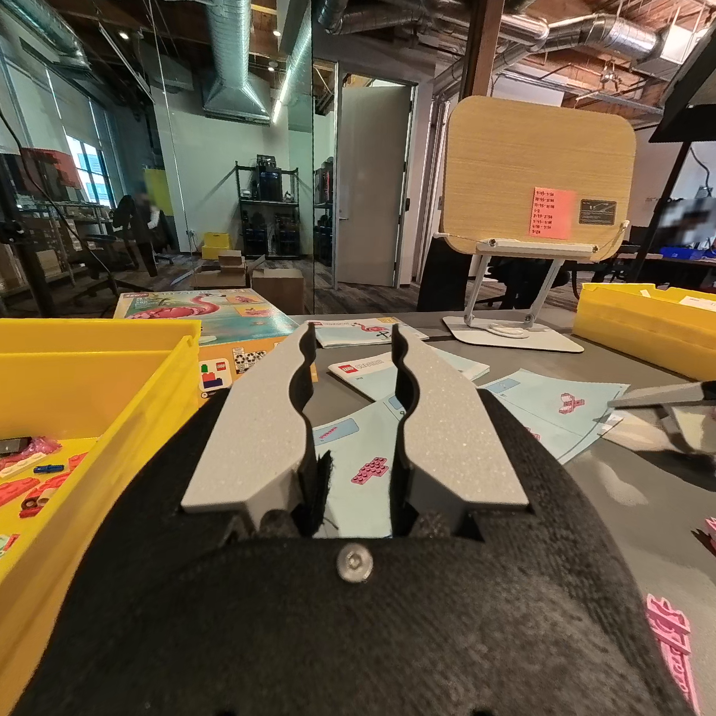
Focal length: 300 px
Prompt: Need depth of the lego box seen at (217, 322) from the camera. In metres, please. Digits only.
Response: 0.36

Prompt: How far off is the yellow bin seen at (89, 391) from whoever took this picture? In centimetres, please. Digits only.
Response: 23

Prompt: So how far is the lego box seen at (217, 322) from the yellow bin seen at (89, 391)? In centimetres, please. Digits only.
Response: 15

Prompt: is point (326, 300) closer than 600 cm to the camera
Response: Yes

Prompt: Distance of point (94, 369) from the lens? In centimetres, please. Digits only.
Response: 22

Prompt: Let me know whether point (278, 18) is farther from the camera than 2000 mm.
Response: Yes

